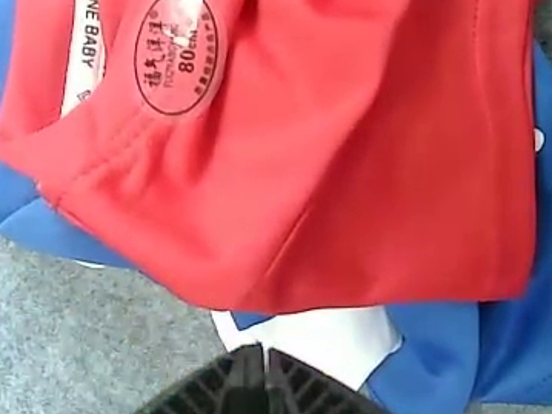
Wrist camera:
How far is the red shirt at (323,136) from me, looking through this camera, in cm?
Approx. 16.9 centimeters.

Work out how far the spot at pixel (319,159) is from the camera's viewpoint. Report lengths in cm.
Approx. 16.7 centimeters.

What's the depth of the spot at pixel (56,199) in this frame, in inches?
Approx. 6.8 inches.

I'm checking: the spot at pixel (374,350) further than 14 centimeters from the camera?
Yes.

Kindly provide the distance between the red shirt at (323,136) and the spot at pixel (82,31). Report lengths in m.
Approx. 0.079 meters.

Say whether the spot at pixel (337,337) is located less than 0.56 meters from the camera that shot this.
Yes.

